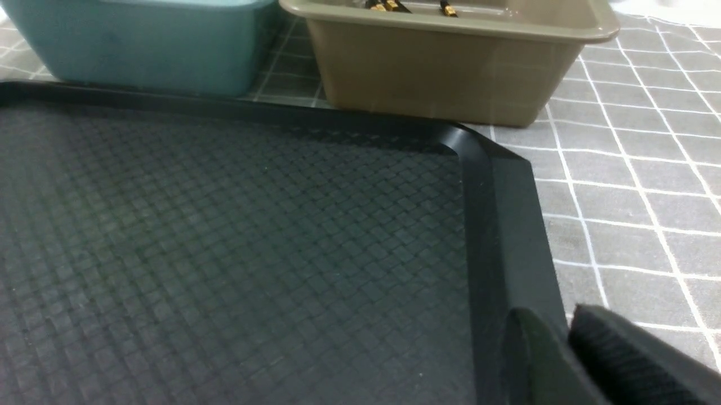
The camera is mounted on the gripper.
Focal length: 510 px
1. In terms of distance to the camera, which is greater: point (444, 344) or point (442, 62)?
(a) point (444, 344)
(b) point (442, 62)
(b)
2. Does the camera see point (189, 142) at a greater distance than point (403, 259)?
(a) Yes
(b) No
(a)
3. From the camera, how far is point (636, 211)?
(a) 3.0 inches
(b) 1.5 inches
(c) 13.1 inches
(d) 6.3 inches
(c)
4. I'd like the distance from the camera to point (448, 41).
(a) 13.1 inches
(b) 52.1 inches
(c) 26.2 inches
(a)
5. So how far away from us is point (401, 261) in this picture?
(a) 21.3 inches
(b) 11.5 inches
(b)
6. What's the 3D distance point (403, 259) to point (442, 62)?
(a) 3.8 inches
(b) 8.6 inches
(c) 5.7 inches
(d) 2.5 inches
(c)
